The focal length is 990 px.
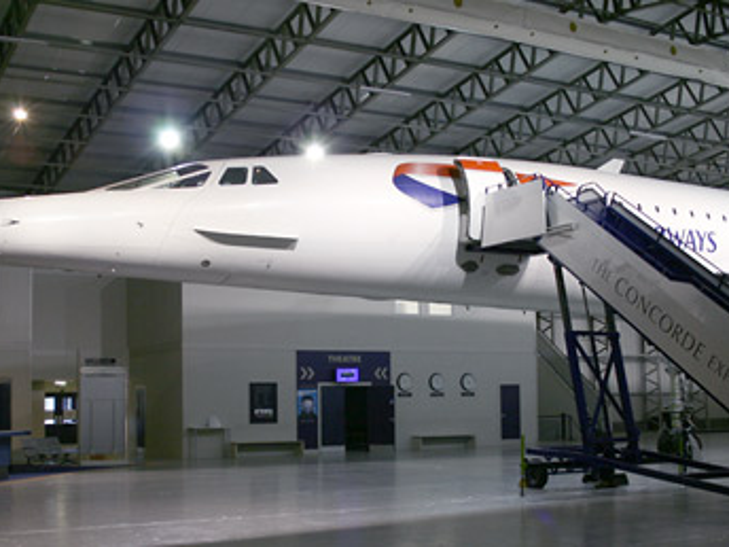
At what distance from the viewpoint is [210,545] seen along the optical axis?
27.6 feet

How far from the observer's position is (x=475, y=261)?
11.7 meters

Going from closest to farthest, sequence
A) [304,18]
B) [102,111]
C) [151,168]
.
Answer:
[304,18] → [102,111] → [151,168]

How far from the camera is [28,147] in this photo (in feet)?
85.9

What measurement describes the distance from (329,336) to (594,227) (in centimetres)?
1307

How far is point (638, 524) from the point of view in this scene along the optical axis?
9466mm

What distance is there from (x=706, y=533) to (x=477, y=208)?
4428 millimetres

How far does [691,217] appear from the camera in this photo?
1318cm

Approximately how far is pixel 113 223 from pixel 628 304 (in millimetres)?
5311

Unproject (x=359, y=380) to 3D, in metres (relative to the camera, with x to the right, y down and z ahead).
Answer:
(-0.13, 2.52, 23.30)

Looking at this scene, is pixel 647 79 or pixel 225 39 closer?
pixel 225 39

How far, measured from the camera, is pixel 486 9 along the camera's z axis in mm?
15316

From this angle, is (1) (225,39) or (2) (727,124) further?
(2) (727,124)

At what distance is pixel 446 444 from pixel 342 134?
8.79 metres

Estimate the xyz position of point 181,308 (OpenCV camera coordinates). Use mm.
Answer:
(-4090, 780, 21866)

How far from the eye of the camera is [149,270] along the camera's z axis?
998 cm

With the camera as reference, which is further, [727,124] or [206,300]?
[727,124]

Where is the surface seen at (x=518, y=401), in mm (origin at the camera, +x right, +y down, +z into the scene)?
(3922, 3280, 25432)

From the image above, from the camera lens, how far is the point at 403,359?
24.0 metres

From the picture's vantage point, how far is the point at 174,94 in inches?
908

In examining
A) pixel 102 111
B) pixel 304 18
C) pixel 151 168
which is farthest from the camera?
pixel 151 168

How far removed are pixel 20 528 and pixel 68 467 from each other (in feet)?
31.3

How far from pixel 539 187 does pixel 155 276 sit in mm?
4246
